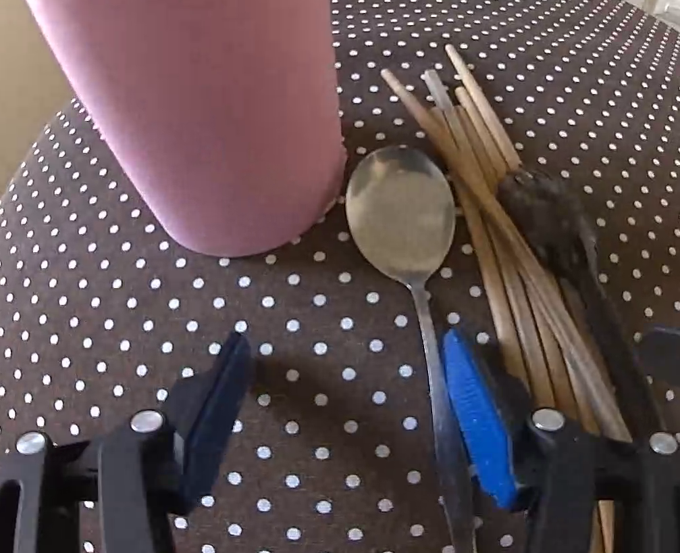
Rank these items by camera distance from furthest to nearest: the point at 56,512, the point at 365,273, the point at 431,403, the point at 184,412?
the point at 365,273 → the point at 431,403 → the point at 184,412 → the point at 56,512

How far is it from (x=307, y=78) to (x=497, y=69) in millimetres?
131

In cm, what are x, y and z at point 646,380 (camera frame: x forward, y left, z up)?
(10.6, -9.9, -3.7)

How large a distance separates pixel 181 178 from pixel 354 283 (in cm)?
6.1

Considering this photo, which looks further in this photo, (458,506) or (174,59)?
(458,506)

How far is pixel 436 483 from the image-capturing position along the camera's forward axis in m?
0.102

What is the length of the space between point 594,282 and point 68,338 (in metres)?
0.182

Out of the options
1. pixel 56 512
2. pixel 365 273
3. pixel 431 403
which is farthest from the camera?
pixel 365 273

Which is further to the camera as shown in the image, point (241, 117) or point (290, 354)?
point (290, 354)

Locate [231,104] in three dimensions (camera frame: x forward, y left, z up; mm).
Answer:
(87, 25, 39)

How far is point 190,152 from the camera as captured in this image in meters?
0.095

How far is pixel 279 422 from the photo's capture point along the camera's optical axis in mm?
112

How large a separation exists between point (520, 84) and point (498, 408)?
16.3 centimetres

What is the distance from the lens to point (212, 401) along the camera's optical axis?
0.288 feet

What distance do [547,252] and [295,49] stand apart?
0.320 ft

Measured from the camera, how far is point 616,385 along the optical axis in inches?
4.21

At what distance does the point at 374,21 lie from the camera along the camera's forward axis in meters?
0.205

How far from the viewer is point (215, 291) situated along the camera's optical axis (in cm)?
13.3

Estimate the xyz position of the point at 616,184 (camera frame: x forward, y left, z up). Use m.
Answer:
(0.144, -0.117, 0.036)

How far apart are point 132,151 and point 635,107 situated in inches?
9.27

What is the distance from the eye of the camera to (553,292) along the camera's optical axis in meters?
0.115

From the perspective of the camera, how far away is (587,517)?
0.171 ft
